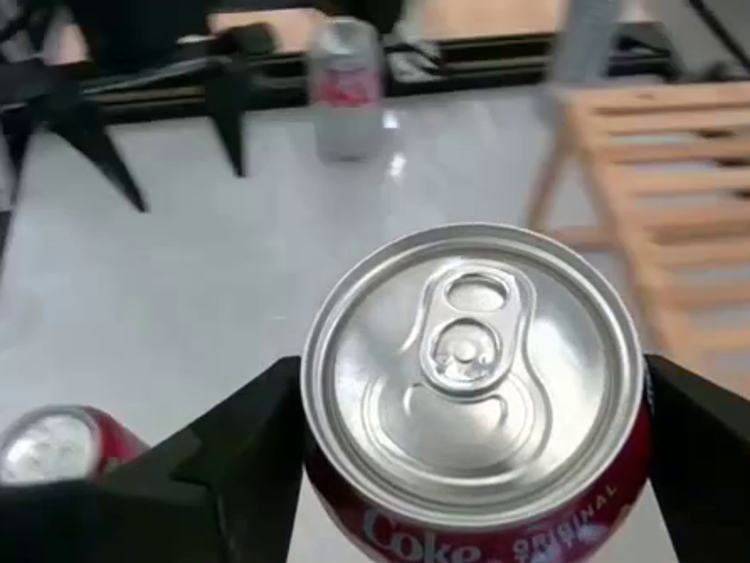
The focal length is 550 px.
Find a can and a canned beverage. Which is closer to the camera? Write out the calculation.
Can: pixel (475, 360), depth ~ 8.8 cm
Canned beverage: pixel (68, 442), depth ~ 29.6 cm
Compare the depths: 8.8 < 29.6
Closer to the camera: can
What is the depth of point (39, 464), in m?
0.288
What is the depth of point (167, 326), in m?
0.478
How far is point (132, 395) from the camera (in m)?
0.443
